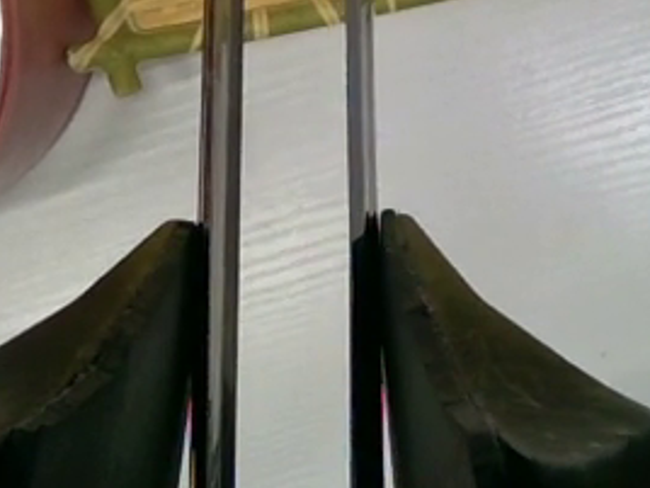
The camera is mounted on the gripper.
Prompt: I need to know if the spot at (527,360) is closer than 0.15 metres to the camera. Write 1 for yes and 0 for no.
Response: 1

Prompt: Which is more close to camera, the spot at (464,457) or the spot at (110,23)?
Response: The nearer one is the spot at (464,457).

Prompt: How far is the spot at (609,132) to the spot at (527,360)? A rough figure will do.
Response: ~0.21 metres

Prompt: The spot at (559,338) is less than 0.2 metres from camera, true? Write 1 for yes and 0 for no.
Response: 0

Prompt: Judging from the image, how far is the spot at (471,69) from the spot at (464,457)? A rough figure will do.
Response: I'd say 0.23 metres.

